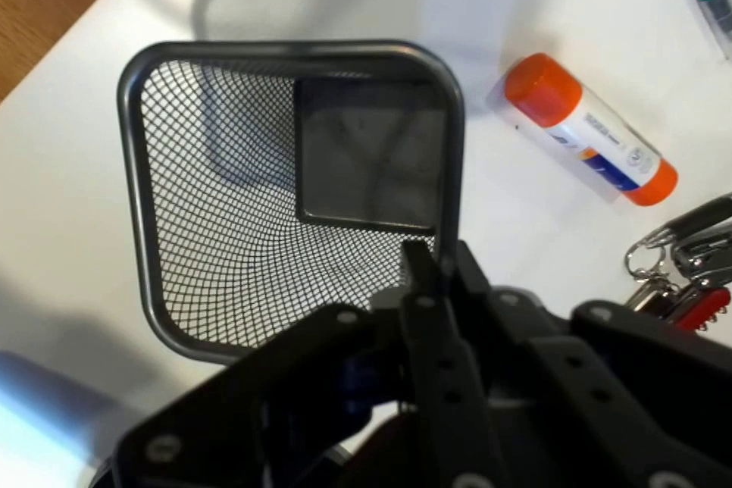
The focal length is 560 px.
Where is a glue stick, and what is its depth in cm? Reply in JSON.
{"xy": [547, 95], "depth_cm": 25.6}
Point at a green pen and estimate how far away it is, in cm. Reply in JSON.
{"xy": [715, 1], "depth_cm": 26.6}
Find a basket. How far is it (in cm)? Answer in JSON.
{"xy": [291, 138], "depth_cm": 24.4}
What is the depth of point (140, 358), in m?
0.328
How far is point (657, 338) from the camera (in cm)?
11.1
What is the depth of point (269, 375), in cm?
10.2
